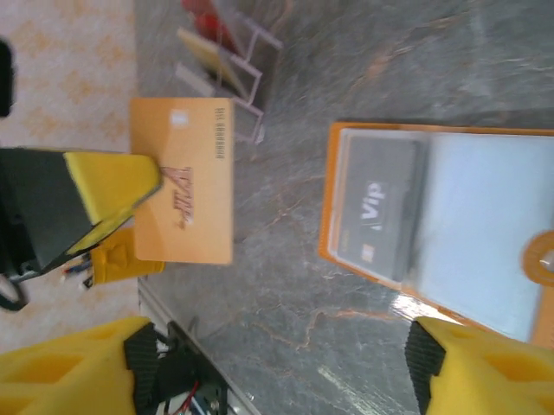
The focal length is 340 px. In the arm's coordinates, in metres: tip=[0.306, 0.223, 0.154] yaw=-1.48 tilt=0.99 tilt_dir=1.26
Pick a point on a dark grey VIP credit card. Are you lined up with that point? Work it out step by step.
Dark grey VIP credit card: at (382, 163)
Where the gripper would land if it went straight down: (488, 257)
Error right in the image ~ -0.065 m
Error up in the image ~ 0.046 m
Image right, in the arm's axes = (cos(yaw), sin(yaw)) = (cos(-1.48), sin(-1.48)) = (0.091, -0.996)
Image up, in the arm's axes = (-sin(yaw), cos(yaw)) = (0.996, 0.091)
Move = error right * image right + error up * image up = -0.065 * (0.091, -0.996) + 0.046 * (0.996, 0.091) = (0.040, 0.069) m
New position = tip + move = (0.306, 0.223) + (0.040, 0.069) = (0.346, 0.292) m
Distance to move = sqrt(0.040**2 + 0.069**2) = 0.080 m
Lined up (within 0.02 m)? 0.080 >= 0.02, so no
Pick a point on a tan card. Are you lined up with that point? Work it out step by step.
Tan card: at (183, 225)
Where the gripper would land if it went straight down: (488, 257)
Error right in the image ~ -0.100 m
Error up in the image ~ 0.014 m
Image right, in the arm's axes = (cos(yaw), sin(yaw)) = (cos(-1.48), sin(-1.48)) = (0.091, -0.996)
Image up, in the arm's axes = (-sin(yaw), cos(yaw)) = (0.996, 0.091)
Move = error right * image right + error up * image up = -0.100 * (0.091, -0.996) + 0.014 * (0.996, 0.091) = (0.005, 0.101) m
New position = tip + move = (0.306, 0.223) + (0.005, 0.101) = (0.311, 0.324) m
Distance to move = sqrt(0.005**2 + 0.101**2) = 0.101 m
Lined up (within 0.02 m)? 0.101 >= 0.02, so no
